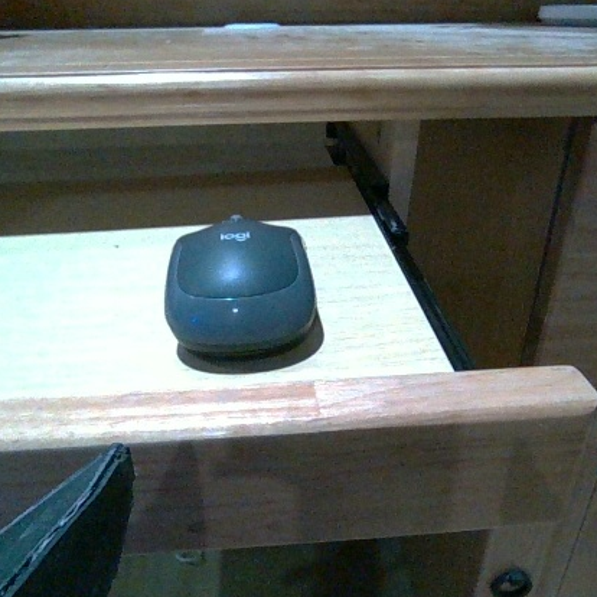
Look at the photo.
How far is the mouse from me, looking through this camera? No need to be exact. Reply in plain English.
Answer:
Around 21 cm.
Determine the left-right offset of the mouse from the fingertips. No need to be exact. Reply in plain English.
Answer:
Best guess: 4 cm to the left.
